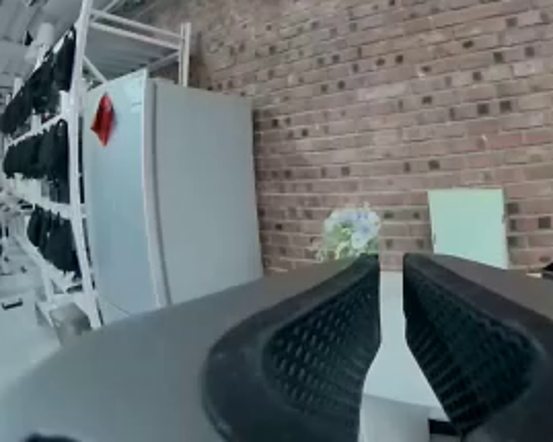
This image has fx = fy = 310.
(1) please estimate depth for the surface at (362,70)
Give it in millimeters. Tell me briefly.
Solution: The distance from the camera to the surface at (362,70) is 1078 millimeters.
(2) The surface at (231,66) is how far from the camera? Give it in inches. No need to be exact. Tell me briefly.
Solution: In this image, the depth of the surface at (231,66) is roughly 62 inches.
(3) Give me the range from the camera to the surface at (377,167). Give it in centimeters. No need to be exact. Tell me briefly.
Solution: The estimated depth of the surface at (377,167) from the camera is 110 centimeters.
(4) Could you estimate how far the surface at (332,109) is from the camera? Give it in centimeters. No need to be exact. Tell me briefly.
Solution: Along the camera's viewing axis, the surface at (332,109) is 119 centimeters out.
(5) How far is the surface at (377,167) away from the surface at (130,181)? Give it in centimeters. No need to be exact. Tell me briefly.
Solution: Between the surface at (377,167) and the surface at (130,181), the distance is 86 centimeters.
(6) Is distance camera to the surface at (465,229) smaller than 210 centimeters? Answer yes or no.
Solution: yes
